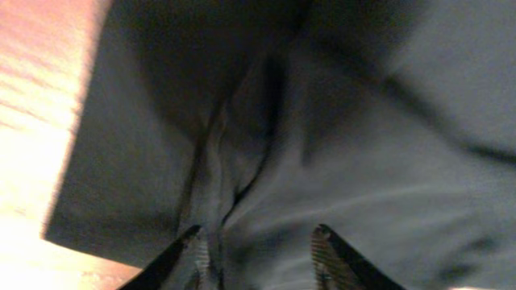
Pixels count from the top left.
From the hand's current position, the plain black garment seen at x=287, y=116 is to the right.
In the pointing direction, the distance still to close between the jaws and the plain black garment seen at x=287, y=116 is 4.8 centimeters.
